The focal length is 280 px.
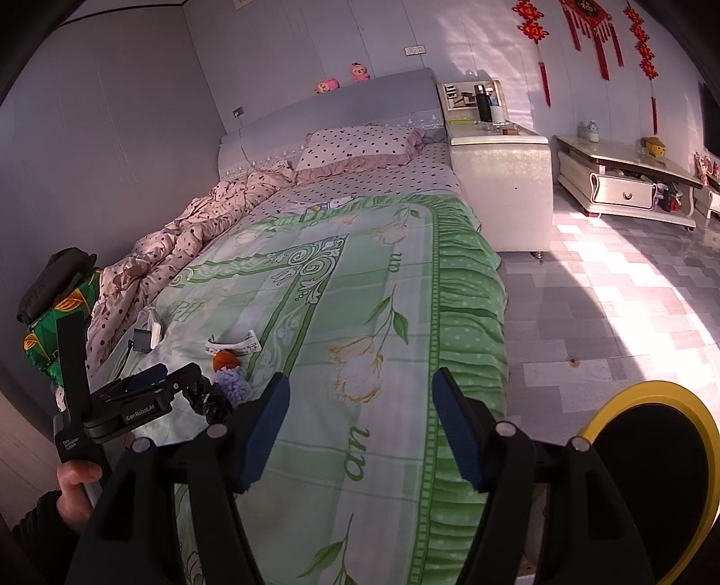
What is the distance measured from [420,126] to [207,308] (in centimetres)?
168.5

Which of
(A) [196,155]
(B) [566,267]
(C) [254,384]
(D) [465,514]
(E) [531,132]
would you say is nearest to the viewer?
(D) [465,514]

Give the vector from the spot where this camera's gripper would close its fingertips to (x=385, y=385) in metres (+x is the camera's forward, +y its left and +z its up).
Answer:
(0.197, -0.030, -0.060)

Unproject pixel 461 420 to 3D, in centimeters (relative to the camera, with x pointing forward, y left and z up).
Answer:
(8.5, -3.5, -3.9)

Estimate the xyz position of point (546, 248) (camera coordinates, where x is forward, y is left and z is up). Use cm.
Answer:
(110.9, -91.2, 28.5)

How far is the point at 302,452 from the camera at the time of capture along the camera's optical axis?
28.6 centimetres

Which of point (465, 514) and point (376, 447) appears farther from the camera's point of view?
point (376, 447)

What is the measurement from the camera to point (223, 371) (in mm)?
375

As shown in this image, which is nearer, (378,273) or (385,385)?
(385,385)

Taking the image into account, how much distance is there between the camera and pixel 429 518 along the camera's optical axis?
19.5cm

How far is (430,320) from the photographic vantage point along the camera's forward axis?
1.261 ft

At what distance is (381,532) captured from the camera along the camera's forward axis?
0.630 feet

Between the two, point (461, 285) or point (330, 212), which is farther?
point (330, 212)

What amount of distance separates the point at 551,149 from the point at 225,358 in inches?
100.03

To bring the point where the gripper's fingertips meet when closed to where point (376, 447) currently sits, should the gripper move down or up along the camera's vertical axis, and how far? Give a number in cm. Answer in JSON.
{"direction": "down", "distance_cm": 11.2}

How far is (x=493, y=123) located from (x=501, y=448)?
5.497 feet

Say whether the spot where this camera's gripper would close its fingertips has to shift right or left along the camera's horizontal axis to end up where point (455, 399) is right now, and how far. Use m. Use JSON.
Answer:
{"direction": "right", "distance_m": 0.034}

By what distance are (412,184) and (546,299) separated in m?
0.74

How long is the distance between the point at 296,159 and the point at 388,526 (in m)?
2.05

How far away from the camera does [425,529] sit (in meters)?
0.18

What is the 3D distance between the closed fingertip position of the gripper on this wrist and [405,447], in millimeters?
176

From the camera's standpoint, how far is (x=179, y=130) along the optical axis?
1.67 meters

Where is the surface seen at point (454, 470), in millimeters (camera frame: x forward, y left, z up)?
(228, -94, -163)

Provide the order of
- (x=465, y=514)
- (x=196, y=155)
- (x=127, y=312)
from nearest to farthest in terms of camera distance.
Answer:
1. (x=465, y=514)
2. (x=127, y=312)
3. (x=196, y=155)

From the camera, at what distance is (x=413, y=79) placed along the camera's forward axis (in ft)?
4.72

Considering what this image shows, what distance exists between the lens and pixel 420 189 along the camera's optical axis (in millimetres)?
944

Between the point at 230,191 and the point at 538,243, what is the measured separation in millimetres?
1878
